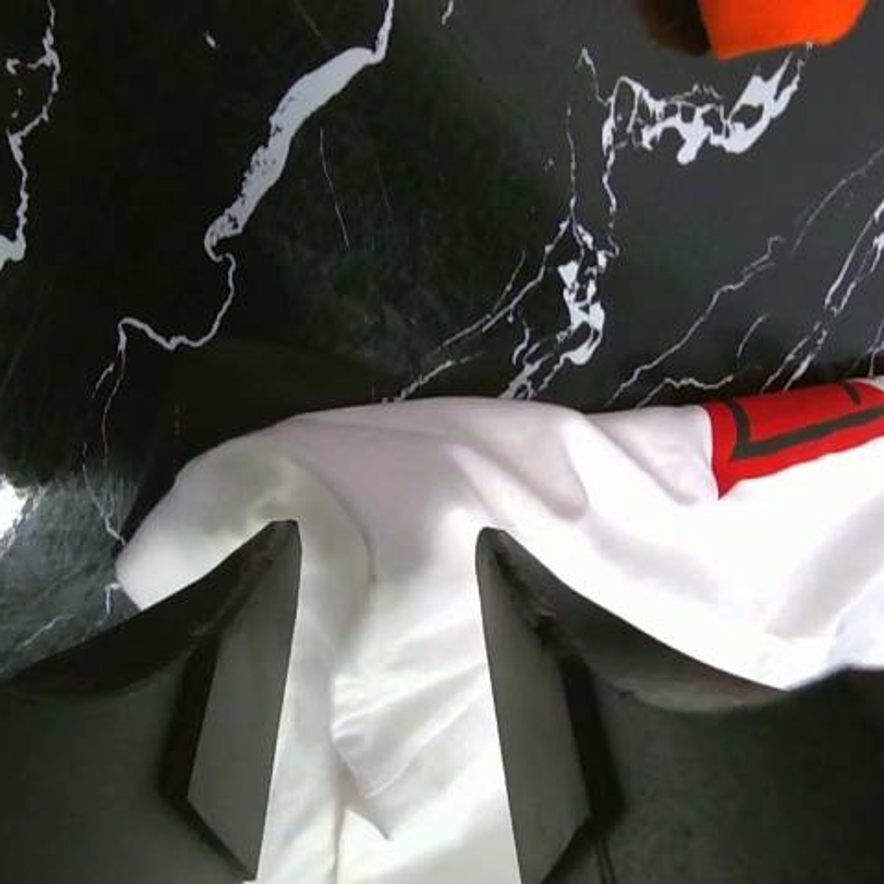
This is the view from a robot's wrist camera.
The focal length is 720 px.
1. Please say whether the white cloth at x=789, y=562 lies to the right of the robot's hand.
Yep
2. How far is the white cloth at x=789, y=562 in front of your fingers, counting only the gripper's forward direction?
2.9 in in the pointing direction.
